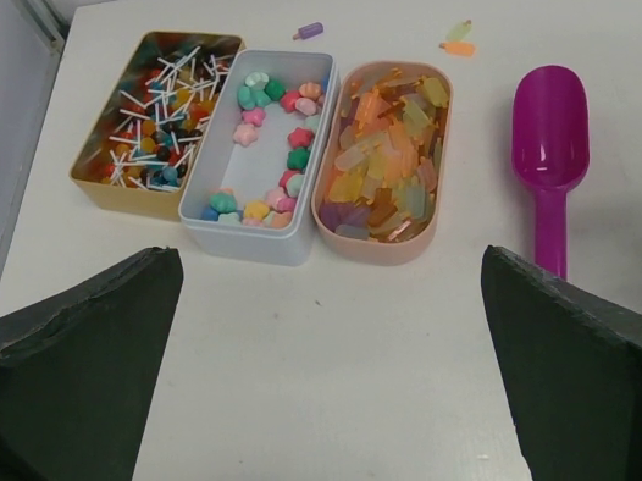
Prompt: Would moving the gripper 280 millimetres in its pointing direction leave it still before the magenta scoop at (549, 156)?
Response: No

Prompt: Find the left/right offset of the pink tray at (382, 151) relative to the tips of the gripper.
Response: Right: 45 millimetres

Prompt: How far is the pink tray at (382, 151) beyond where the jaws currently end, along the gripper axis?
Response: About 258 millimetres

Prompt: How far apart sideways are the gripper tips and the gold tray at (155, 109), and in what direction?
Response: Left: 181 millimetres

Prompt: Are the gripper fingertips closer than 800 millimetres to the white tray at (266, 139)?
Response: Yes

Prompt: Is the gold tray at (155, 109) beyond where the jaws end up after a 500 millimetres advance along their pointing direction?
Response: No

Prompt: State the lateral offset of the magenta scoop at (549, 156) with respect to the gripper tips.
Response: Right: 175 millimetres

